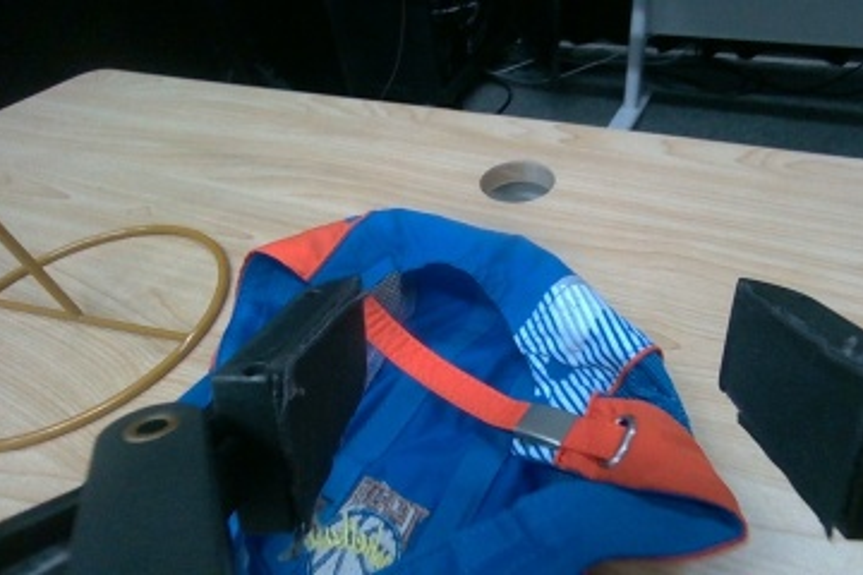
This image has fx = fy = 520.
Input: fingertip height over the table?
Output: 107 mm
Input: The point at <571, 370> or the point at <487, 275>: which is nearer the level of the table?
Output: the point at <571, 370>
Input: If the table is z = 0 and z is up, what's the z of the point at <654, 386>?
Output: 31 mm
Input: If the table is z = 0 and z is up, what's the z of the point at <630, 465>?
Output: 34 mm
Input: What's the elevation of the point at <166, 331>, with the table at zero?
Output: 0 mm
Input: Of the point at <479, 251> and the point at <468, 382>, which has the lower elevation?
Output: the point at <468, 382>
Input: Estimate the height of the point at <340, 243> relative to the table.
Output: 58 mm
